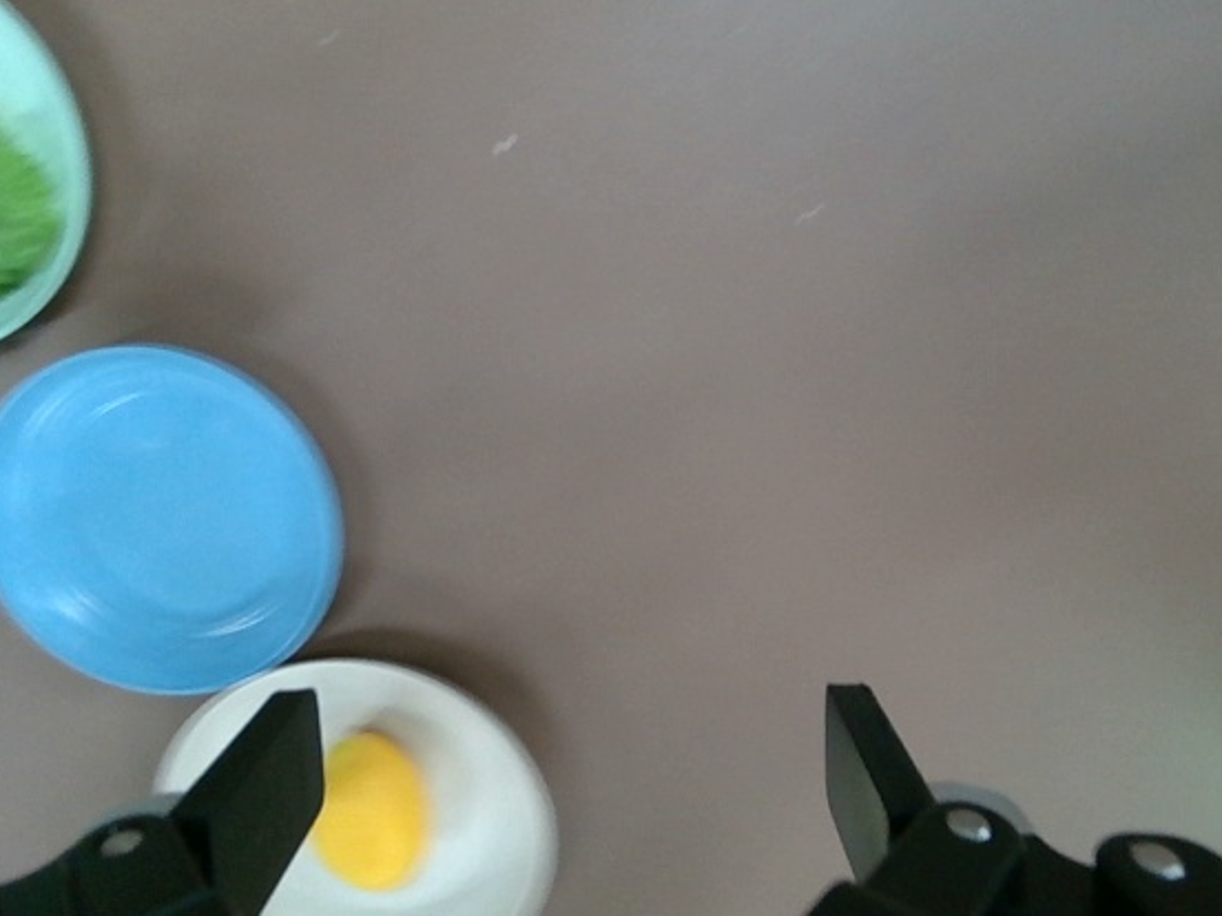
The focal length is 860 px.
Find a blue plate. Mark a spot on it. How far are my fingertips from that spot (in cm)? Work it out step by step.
Where the fingertips would meet: pixel (573, 700), depth ~ 16.4 cm
Blue plate: pixel (153, 501), depth ~ 46.8 cm
Ahead = object depth - fingertip depth = 46.8 - 16.4 = 30.4 cm
Right of the fingertips ~ -25.1 cm
Down from the fingertips ~ 0.2 cm
Total distance = sqrt(ahead**2 + right**2 + down**2) = sqrt(30.4**2 + (-25.1)**2 + 0.2**2) = 39.4 cm
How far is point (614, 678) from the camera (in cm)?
49.7
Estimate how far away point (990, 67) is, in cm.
41.7
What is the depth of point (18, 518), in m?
0.453
